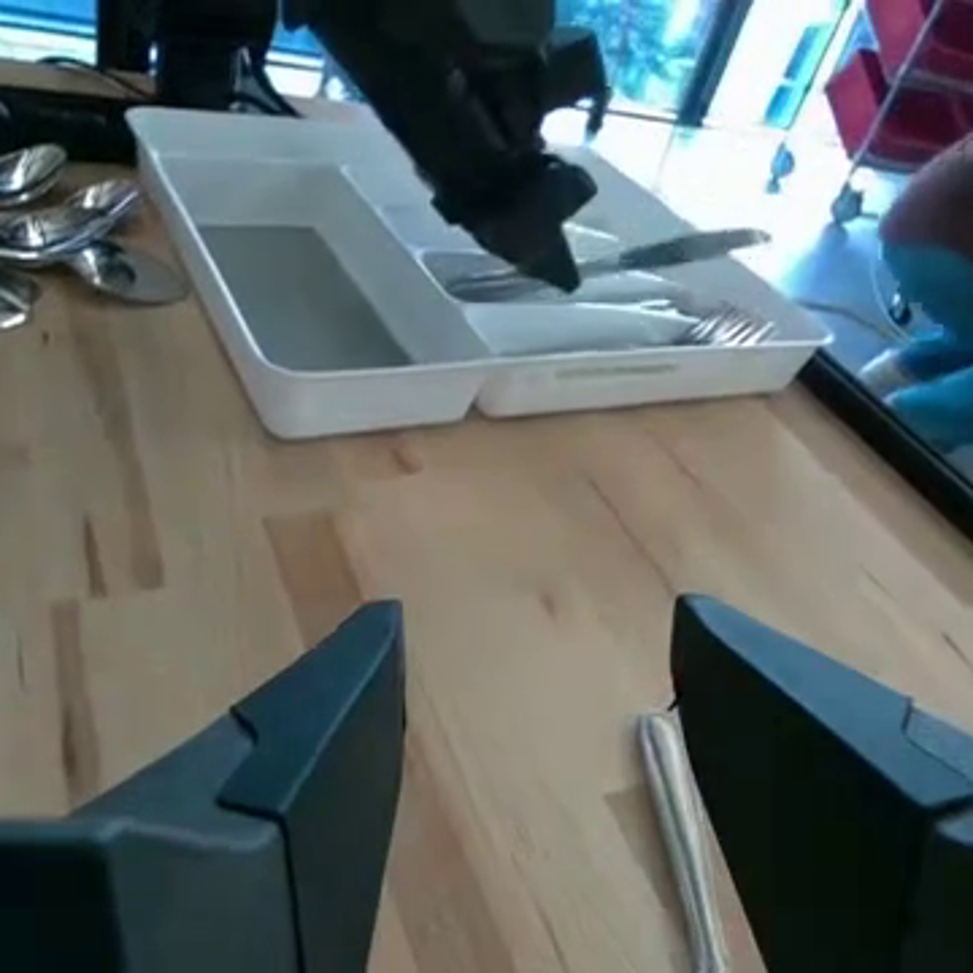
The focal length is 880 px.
Input: The handle seen at x=704, y=922, left or right of the fingertips, and how much? Answer in a sentence.
Output: The side offset from the fingertips to the handle seen at x=704, y=922 works out to 6.8 cm to the right.
Input: Would a 6 cm advance of the TCP along its approach vector fall short of the handle seen at x=704, y=922? Write 1 for yes and 0 for no.
Output: 1
Input: wrist camera vertical offset from the tool axis to the handle seen at x=704, y=922
Answer in a sentence.
Output: In the end effector frame, the vertical misalignment between the approach axis and the handle seen at x=704, y=922 is 18.1 cm down.
